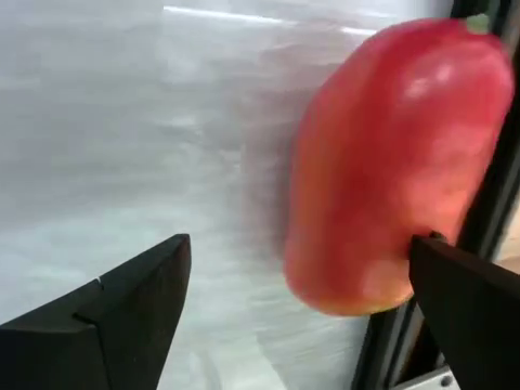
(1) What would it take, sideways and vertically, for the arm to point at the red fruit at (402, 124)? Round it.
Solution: In the wrist camera view, aligning the jaws with the red fruit at (402, 124) takes a move of 3 centimeters right and 4 centimeters up.
